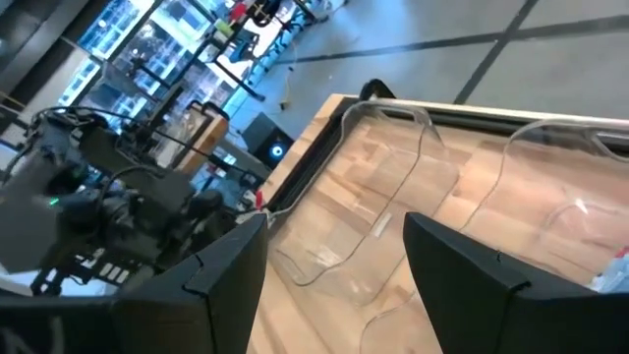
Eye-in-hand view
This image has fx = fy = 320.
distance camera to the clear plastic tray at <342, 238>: 0.506 metres
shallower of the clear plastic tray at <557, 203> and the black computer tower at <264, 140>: the clear plastic tray
